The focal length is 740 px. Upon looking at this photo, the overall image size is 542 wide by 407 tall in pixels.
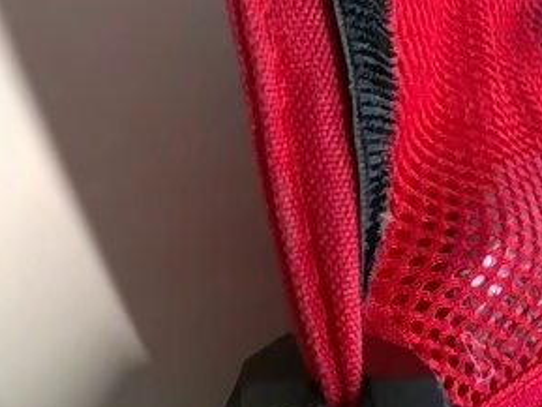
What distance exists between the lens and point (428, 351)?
10.6cm

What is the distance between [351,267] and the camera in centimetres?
7.5

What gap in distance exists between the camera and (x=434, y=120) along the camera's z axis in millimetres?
135

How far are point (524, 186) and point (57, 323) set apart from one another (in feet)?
0.299

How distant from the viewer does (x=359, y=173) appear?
0.261ft

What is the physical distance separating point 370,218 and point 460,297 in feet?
0.132

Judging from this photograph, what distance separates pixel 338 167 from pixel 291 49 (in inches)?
0.55

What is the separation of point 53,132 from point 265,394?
51 mm

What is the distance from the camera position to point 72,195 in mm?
98

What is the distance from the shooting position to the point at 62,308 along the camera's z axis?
90mm

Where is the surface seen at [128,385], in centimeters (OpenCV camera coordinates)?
(-1.8, 2.3, 9.2)

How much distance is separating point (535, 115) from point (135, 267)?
0.103 m

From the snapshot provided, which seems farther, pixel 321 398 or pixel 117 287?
pixel 117 287

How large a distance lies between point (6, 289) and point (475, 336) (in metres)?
0.069

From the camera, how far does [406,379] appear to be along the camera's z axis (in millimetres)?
73

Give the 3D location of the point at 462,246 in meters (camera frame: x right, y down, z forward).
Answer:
(0.031, 0.007, 0.119)

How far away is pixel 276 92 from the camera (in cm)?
7.8

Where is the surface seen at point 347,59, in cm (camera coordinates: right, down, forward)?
(0.9, -1.6, 8.3)

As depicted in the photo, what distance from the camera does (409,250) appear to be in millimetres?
113

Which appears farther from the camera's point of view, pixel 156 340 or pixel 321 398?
pixel 156 340
